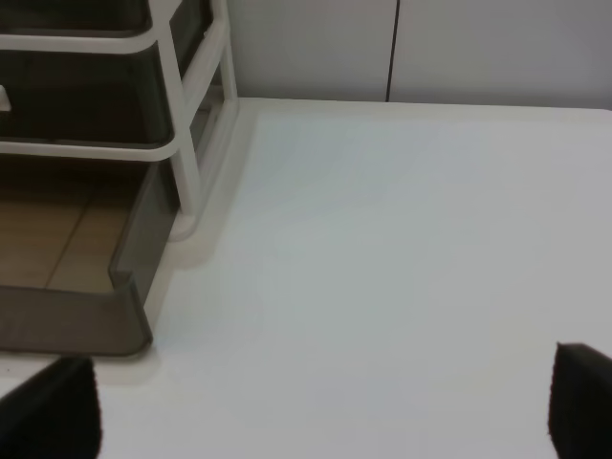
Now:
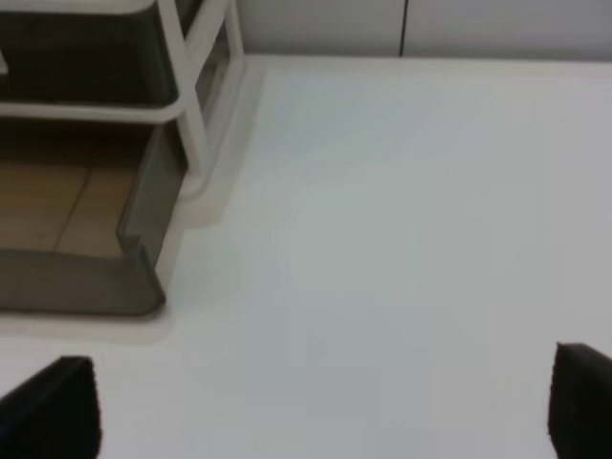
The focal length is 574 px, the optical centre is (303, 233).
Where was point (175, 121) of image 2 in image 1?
[169, 161]
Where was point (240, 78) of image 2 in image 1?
[233, 121]
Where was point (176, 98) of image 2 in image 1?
[171, 137]
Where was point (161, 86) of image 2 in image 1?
[157, 126]
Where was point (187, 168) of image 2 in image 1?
[179, 207]
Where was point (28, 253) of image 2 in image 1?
[17, 289]
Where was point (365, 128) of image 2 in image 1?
[356, 171]
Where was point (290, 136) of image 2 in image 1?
[282, 177]
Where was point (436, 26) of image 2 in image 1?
[424, 75]
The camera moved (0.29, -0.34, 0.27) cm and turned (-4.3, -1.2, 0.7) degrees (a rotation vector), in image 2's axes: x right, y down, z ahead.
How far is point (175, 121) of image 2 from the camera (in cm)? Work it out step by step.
In image 1: (169, 161)
Lens distortion: small
Corrected for the turn = (169, 161) rotated by (4.3, 1.2, -0.7) degrees = (179, 119)
Parallax in x = 179 - 175 = 4 px, too small to triangulate
Depth ~ 46.1 cm
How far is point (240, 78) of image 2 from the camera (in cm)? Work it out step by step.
In image 1: (233, 121)
Lens distortion: small
Corrected for the turn = (233, 121) rotated by (4.3, 1.2, -0.7) degrees = (242, 77)
Parallax in x = 242 - 240 = 2 px, too small to triangulate
Depth ~ 62.3 cm
